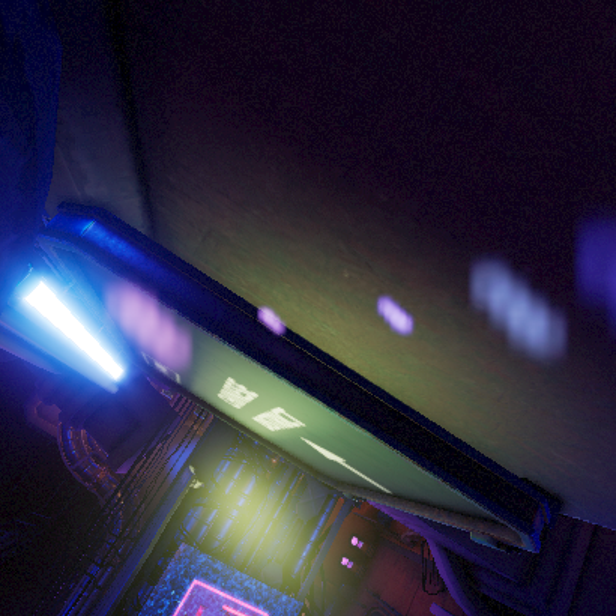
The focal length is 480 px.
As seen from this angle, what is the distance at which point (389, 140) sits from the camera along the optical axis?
7.38 ft

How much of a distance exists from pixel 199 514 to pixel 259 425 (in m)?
6.10

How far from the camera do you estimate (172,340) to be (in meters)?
6.20

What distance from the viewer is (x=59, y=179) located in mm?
4005

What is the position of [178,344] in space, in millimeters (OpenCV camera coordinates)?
(-1667, 481, 6253)

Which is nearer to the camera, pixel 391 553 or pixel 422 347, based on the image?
pixel 422 347

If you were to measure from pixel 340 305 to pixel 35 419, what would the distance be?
45.1m

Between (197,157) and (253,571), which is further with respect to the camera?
(253,571)

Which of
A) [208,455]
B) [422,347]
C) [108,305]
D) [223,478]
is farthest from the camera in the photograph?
[223,478]

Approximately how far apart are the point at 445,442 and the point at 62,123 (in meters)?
3.83

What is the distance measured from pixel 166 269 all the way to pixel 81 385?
1270 cm

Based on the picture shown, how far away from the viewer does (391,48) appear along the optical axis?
185cm

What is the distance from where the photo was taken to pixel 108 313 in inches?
280

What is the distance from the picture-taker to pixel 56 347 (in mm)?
6245

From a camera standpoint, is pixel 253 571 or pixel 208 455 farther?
pixel 253 571

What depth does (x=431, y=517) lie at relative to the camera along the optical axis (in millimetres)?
6523

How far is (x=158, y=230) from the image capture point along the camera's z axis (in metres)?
4.98

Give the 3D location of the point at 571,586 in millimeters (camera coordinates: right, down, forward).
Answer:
(8288, 8759, 14612)

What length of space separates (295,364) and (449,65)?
278 cm

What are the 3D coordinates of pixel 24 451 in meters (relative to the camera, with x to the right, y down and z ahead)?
(-32.88, 16.77, 56.81)

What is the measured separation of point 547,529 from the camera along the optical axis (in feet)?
51.5

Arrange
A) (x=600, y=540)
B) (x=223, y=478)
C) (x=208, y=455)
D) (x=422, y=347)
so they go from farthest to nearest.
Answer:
(x=600, y=540)
(x=223, y=478)
(x=208, y=455)
(x=422, y=347)

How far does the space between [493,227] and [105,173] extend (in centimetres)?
297
